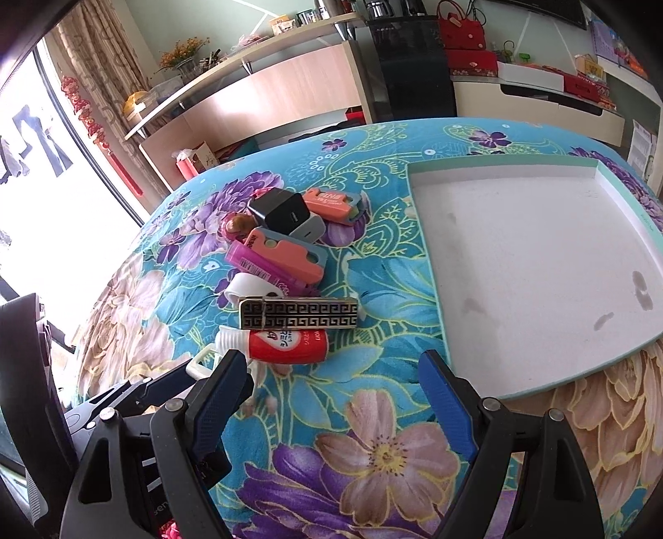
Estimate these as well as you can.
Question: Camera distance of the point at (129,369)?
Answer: Estimated at 22.7 centimetres.

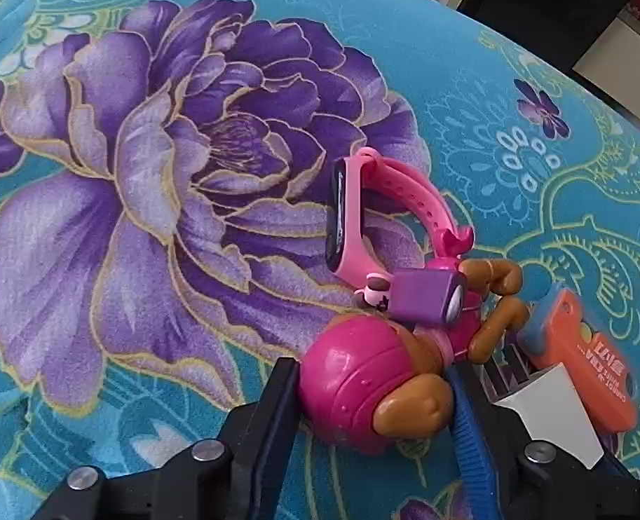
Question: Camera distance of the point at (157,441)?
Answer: Estimated at 11.0 centimetres.

